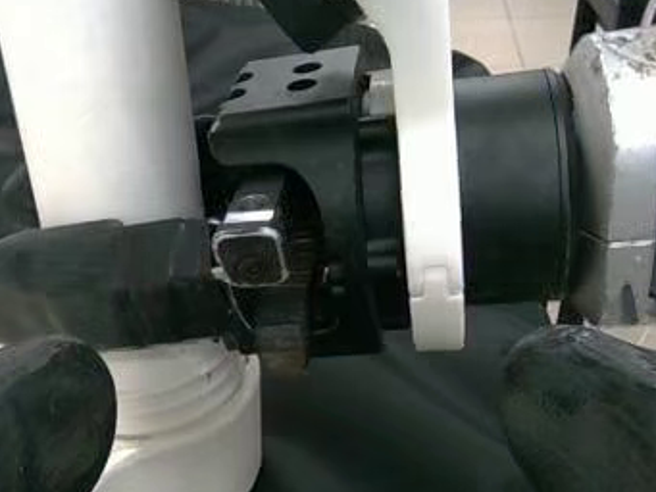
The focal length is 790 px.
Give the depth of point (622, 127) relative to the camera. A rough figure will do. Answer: I'd estimate 5 in.
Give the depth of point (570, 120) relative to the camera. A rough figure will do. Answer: I'd estimate 6 in.
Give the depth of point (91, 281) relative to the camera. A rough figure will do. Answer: I'd estimate 6 in.
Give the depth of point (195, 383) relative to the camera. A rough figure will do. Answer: I'd estimate 7 in.
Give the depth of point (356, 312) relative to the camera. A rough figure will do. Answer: I'd estimate 6 in.
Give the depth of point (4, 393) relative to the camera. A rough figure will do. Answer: I'd estimate 3 in.
